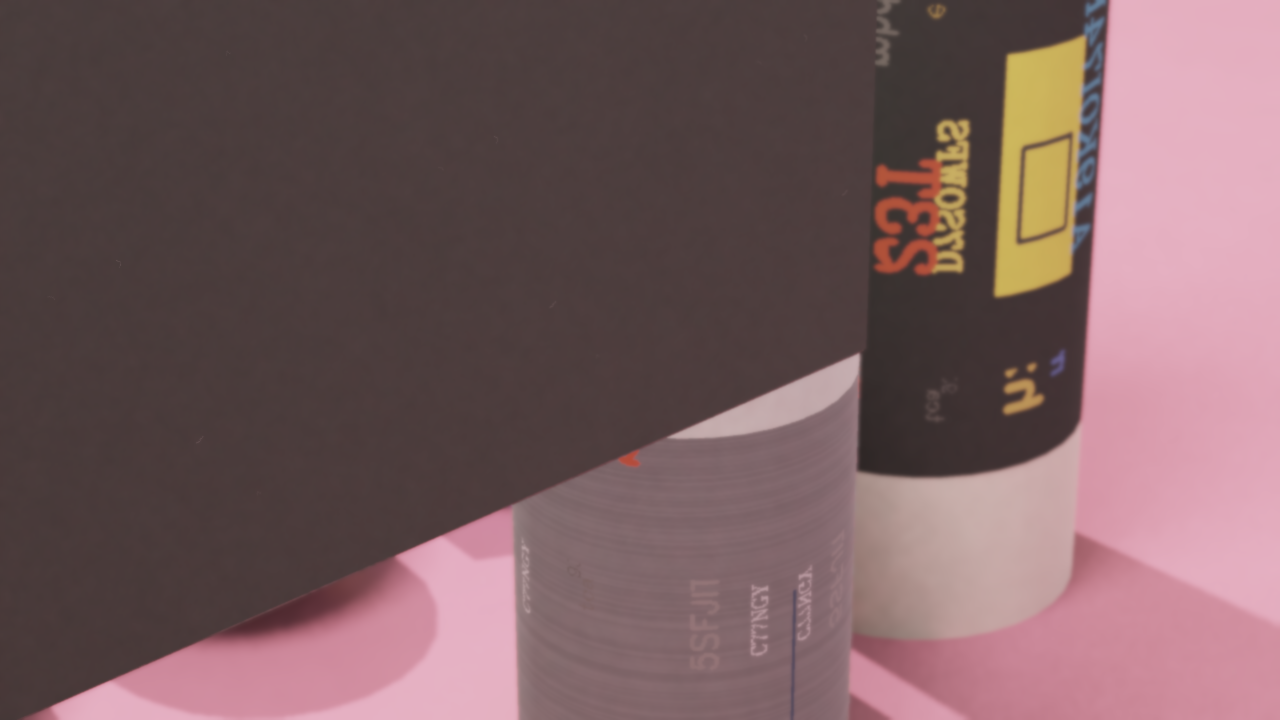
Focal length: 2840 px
Q1. Please tell me the depth of the spot at pixel <724, 487> as seen from the camera. Use inches. Digits only.
A1. 18.2

Q2. Compare the depth of the spot at pixel <1199, 517> and the spot at pixel <79, 191>. Which is farther?
A2. spot at pixel <1199, 517>

Q3. The spot at pixel <629, 613> closer than the spot at pixel <130, 279>? Reply YES or NO.
A3. NO

Q4. Distance from camera to the spot at pixel <14, 625>: does it exceed 20 inches? Reply YES or NO.
A4. NO

Q5. dist the spot at pixel <858, 586> to the spot at pixel <79, 191>, in inches? Digits only.
A5. 12.9

Q6. Guess how far the spot at pixel <858, 586> is from the lens. Use inches. Digits only.
A6. 24.5

